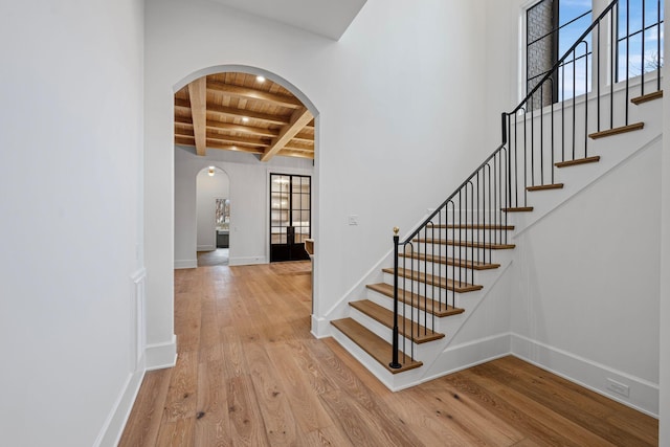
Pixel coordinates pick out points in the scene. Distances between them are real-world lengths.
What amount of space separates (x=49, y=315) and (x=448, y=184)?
396 centimetres

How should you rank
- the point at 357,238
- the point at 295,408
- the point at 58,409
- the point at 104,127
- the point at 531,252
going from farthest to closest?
the point at 357,238
the point at 531,252
the point at 295,408
the point at 104,127
the point at 58,409

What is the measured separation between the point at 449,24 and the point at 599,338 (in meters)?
4.00

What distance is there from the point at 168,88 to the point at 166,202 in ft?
3.15

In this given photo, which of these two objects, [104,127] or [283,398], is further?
[283,398]

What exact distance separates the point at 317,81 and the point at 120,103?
1880mm

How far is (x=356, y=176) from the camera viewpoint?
329cm

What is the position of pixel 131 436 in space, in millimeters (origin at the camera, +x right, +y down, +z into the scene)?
(-1168, 1219, 1688)

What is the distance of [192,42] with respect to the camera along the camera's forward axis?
257cm

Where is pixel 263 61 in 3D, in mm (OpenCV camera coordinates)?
(-695, -1574, 2855)

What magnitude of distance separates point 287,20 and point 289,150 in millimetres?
5145

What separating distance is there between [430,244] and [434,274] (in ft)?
1.82

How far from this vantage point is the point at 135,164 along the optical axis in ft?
7.13

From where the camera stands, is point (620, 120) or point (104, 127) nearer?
point (104, 127)

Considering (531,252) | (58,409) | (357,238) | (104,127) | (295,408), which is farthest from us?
(357,238)

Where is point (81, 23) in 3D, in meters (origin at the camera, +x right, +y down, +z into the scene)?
(-1.09, -0.86, 1.26)

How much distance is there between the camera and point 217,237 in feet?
39.5

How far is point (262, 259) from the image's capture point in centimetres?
829

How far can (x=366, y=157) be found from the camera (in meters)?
3.36

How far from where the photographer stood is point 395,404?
200cm

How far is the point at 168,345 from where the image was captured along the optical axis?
246 cm

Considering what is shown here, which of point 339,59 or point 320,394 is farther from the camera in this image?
point 339,59

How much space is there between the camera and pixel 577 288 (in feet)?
7.93
